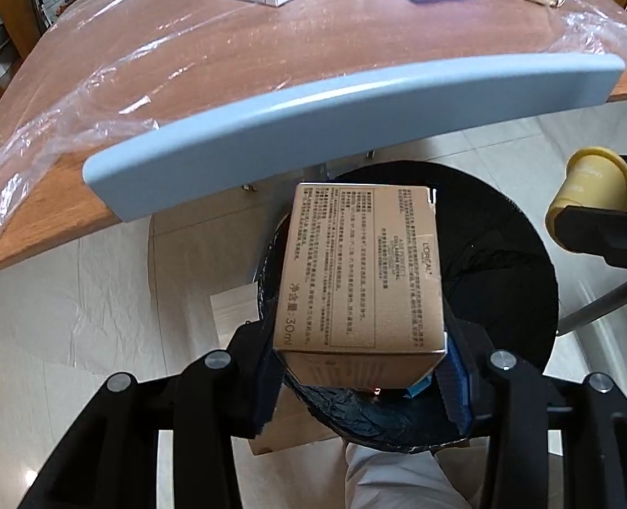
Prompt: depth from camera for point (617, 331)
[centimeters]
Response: 74.5 cm

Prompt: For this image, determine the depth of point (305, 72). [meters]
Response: 0.152 m

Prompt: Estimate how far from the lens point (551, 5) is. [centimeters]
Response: 17.5 cm

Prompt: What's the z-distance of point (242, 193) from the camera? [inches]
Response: 43.4 in

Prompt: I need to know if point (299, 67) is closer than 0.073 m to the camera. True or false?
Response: false

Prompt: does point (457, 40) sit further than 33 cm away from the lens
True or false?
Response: false

